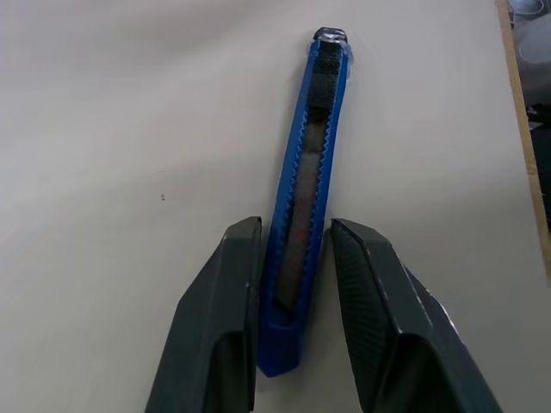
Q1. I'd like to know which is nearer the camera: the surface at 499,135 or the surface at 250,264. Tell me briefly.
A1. The surface at 250,264, by the look of it.

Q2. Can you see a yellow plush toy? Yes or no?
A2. no

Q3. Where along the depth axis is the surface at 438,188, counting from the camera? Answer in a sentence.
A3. The camera is 9.9 centimeters from the surface at 438,188.

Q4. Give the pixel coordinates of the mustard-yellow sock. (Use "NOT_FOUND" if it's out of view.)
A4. NOT_FOUND

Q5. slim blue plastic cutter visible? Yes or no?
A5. yes

